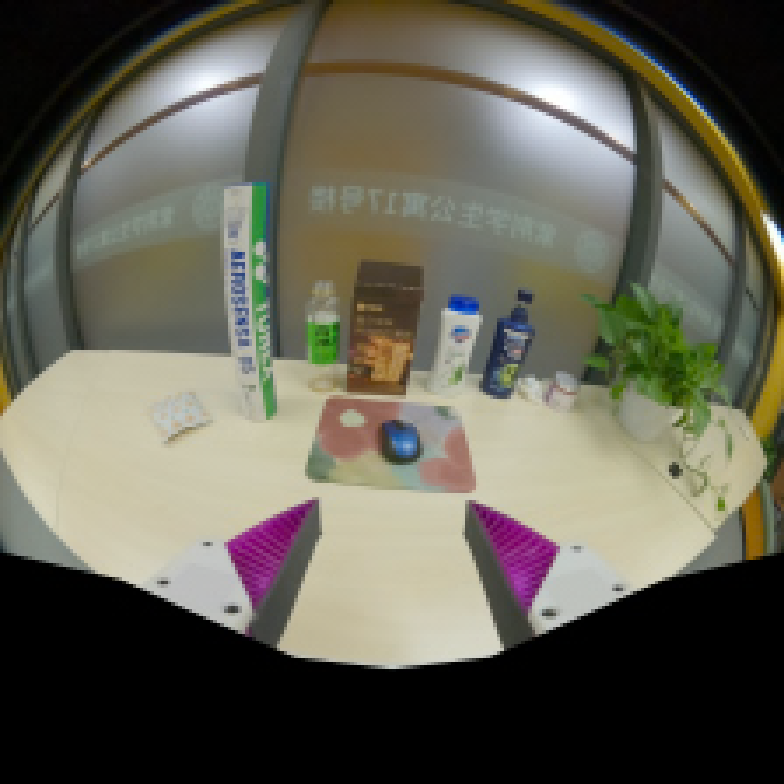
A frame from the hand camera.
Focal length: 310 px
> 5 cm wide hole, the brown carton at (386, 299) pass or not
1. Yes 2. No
2
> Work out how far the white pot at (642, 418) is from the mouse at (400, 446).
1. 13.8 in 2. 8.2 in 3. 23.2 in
3
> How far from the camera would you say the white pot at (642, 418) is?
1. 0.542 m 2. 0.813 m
1
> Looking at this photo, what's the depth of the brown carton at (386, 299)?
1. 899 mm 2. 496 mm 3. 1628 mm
2
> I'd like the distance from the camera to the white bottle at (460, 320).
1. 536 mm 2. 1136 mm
1
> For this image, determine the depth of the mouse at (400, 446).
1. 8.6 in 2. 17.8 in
2
